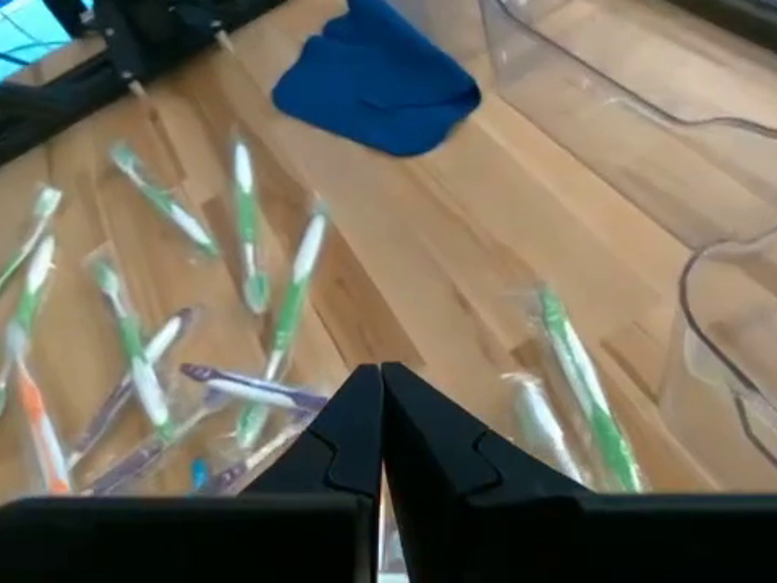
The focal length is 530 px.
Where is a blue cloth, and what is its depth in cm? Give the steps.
Location: (371, 86)
Edge pixels: (340, 134), (423, 36)
Apparent span = √((423 − 340)² + (134 − 36)²) = 128 px
Actual span ≈ 11.2 cm
Distance from the camera = focal length × actual span ÷ apparent span = 530 × 11.2 ÷ 128 = 46.4 cm
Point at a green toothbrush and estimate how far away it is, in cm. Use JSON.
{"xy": [253, 418], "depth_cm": 31.0}
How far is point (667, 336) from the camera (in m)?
0.281
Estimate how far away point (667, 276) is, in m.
0.298
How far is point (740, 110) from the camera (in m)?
0.340
